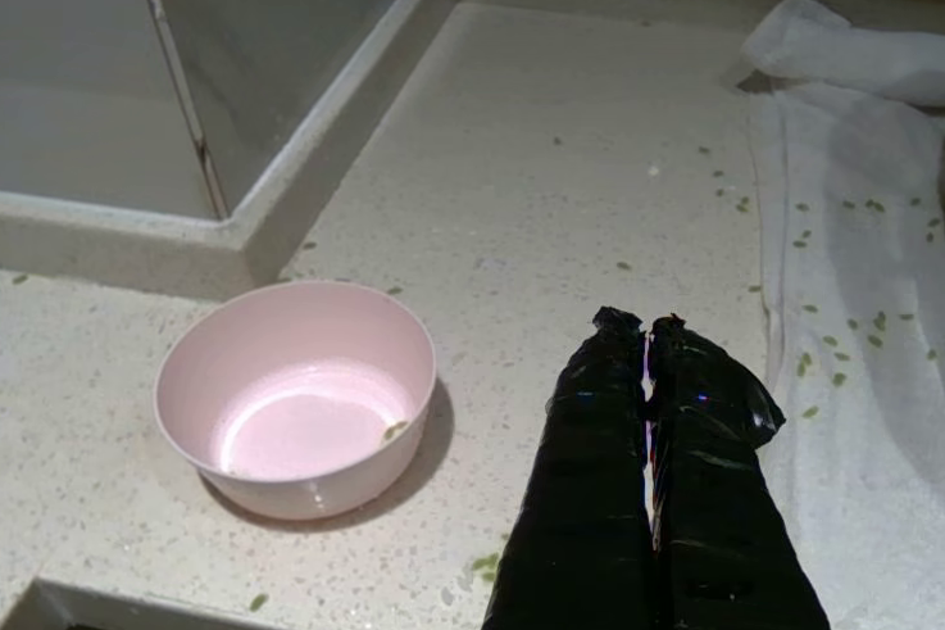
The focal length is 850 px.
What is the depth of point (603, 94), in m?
0.632
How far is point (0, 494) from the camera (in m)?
0.385
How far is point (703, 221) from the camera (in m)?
0.531
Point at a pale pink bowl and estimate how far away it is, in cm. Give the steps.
Pixel: (295, 383)
Edge pixels: (212, 484), (395, 301)
Span in the image = sqrt((395 - 212)**2 + (484 - 301)**2) = 259 px
Actual span ~ 11.7 cm
Depth = focal length * actual span / span in the image = 850 * 11.7 / 259 = 38.4 cm
